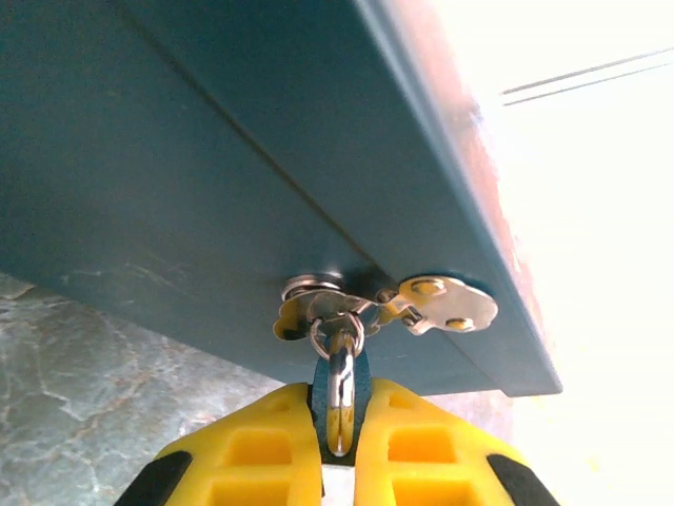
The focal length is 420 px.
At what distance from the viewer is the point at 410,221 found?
65 millimetres

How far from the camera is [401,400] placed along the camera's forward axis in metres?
0.082

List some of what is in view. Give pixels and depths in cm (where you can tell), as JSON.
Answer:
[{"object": "tiny teal-blue metal padlock", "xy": [340, 367], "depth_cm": 7.4}, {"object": "blue box", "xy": [211, 158]}]

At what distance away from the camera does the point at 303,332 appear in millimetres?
91

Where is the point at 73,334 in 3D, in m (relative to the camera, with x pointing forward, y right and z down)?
(0.098, -0.062, 0.019)

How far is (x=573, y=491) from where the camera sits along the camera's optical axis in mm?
527

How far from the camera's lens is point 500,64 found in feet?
2.077

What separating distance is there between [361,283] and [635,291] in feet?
2.015

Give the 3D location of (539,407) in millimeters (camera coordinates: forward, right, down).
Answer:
(569, 288, 212)

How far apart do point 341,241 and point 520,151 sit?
2.283ft

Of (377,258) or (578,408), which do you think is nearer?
(377,258)

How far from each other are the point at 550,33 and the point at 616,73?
0.124 m

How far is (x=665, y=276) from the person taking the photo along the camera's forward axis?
53.3cm

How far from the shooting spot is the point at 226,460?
63 mm

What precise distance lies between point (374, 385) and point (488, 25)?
0.621 m

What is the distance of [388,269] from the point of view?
0.076 metres

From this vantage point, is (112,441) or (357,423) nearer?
(357,423)

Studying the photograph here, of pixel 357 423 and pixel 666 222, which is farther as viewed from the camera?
pixel 666 222
